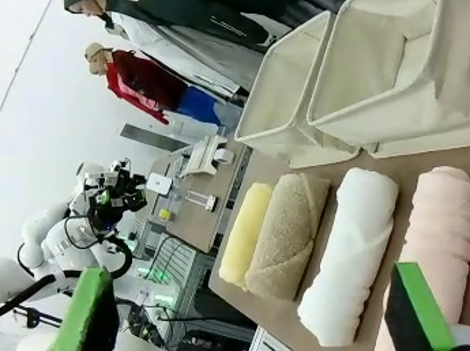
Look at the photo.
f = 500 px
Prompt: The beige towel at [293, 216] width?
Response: around 84 mm

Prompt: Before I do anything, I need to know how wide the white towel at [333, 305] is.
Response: around 69 mm

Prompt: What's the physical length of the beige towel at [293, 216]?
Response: around 205 mm

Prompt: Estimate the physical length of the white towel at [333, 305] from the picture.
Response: around 223 mm

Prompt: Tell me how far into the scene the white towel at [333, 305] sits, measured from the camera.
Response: around 579 mm

